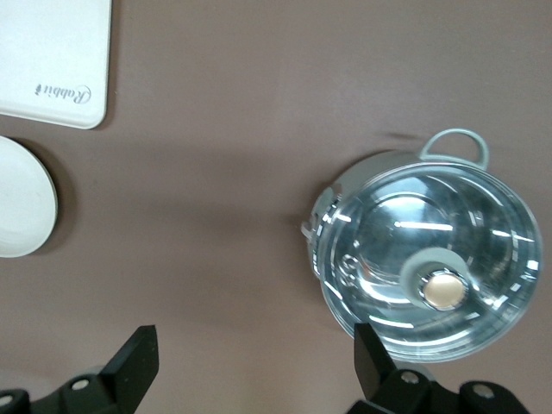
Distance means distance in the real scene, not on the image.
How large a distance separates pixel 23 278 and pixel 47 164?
0.700ft

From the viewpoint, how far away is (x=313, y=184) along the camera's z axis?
49.6cm

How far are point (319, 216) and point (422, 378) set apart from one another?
311mm

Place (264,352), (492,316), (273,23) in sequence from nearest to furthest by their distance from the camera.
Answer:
(492,316) → (273,23) → (264,352)

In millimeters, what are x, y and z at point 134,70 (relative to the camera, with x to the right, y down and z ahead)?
(-208, -201, 482)

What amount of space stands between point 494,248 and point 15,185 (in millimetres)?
705

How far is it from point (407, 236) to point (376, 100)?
19.4 cm

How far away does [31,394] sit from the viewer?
24.94 inches

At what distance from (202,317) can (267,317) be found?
11.2cm

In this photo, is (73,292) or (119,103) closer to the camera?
(119,103)

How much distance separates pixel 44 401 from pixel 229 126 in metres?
0.425

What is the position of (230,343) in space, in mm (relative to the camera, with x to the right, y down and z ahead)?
(-81, 232, 570)

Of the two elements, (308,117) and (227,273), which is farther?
(227,273)

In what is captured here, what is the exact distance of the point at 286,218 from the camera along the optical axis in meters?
0.512

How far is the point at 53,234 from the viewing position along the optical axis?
0.553 meters

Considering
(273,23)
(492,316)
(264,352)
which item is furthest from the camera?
(264,352)

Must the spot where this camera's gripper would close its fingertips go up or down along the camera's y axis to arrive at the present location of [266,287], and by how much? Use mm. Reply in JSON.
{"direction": "down", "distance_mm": 69}

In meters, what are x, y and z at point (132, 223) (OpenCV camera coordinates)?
(-0.235, 0.025, 0.537)

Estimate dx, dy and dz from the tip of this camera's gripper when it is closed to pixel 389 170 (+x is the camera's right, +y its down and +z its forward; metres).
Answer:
(0.130, -0.101, 0.195)

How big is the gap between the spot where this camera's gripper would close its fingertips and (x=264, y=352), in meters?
0.446

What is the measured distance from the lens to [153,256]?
547mm

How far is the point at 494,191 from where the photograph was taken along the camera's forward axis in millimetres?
358

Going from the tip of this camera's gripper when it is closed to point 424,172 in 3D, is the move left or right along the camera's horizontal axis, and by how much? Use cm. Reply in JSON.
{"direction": "right", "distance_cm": 16.9}

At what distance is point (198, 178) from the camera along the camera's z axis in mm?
510

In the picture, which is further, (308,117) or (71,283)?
(71,283)

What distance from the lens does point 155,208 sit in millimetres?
527

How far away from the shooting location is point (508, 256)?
15.10 inches
